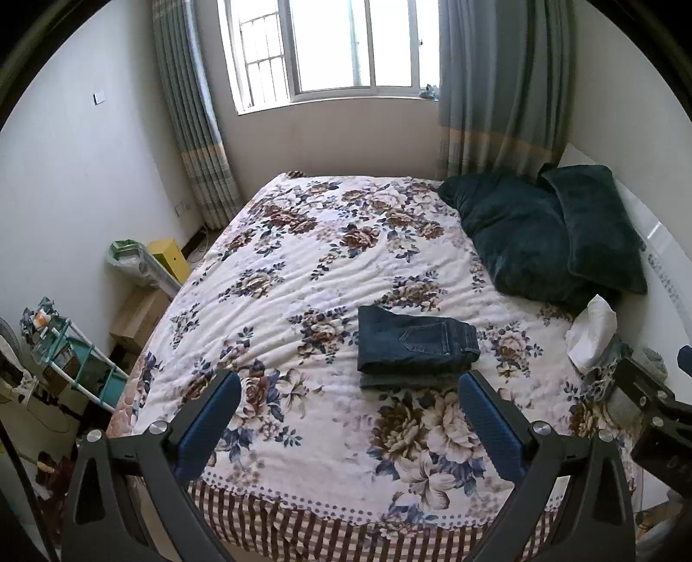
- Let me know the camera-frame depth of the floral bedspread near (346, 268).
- Roughly 990 millimeters.
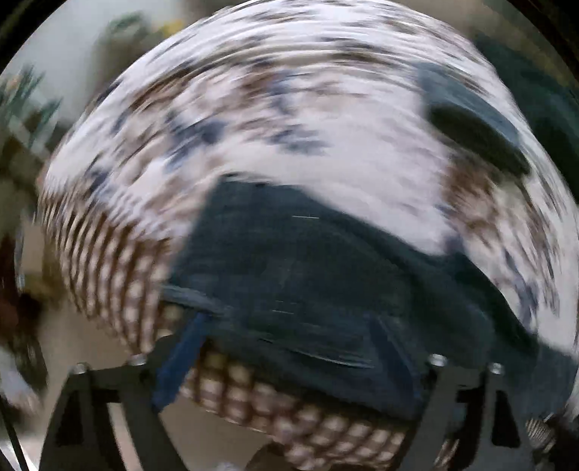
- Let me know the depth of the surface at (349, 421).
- Roughly 206 millimeters.
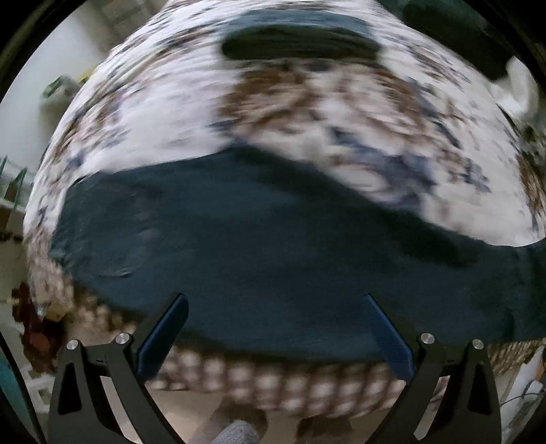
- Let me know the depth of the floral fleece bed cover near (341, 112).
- Roughly 280 millimeters.
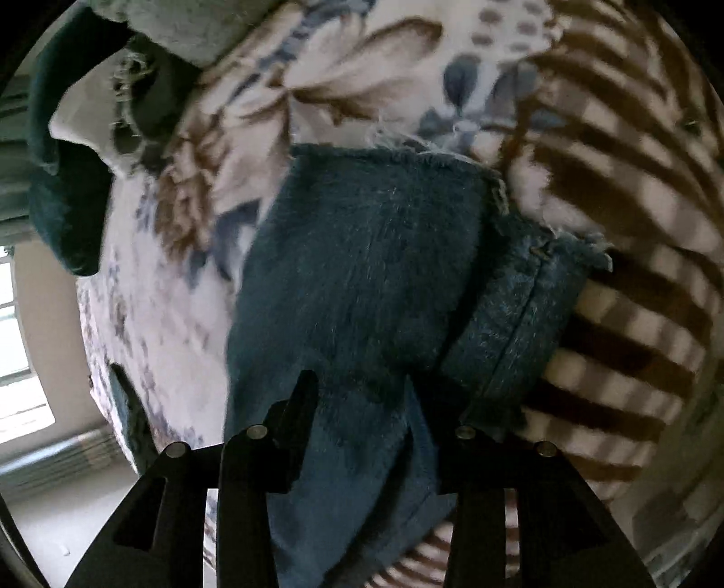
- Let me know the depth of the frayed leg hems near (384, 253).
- Roughly 105 millimeters.
